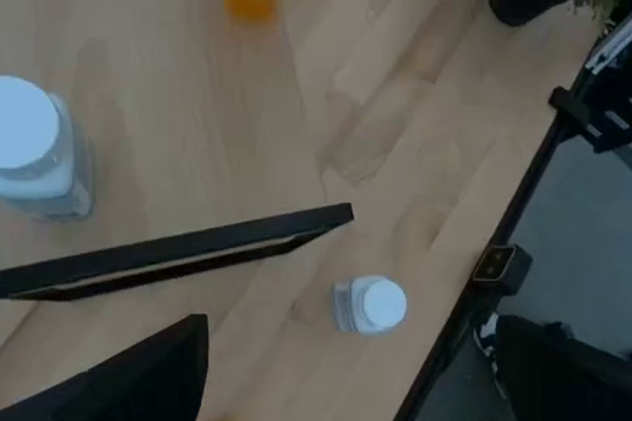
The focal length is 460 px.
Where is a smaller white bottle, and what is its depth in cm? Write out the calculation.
Location: (369, 296)
Endpoints: (369, 277), (369, 333)
Span in pixels = 333 − 277 = 56 px
True span ≈ 4.8 cm
Distance = focal length × true span / span in pixels = 460 × 4.8 / 56 = 39.4 cm
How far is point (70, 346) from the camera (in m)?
0.386
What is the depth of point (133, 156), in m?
0.276
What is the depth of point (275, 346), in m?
0.436
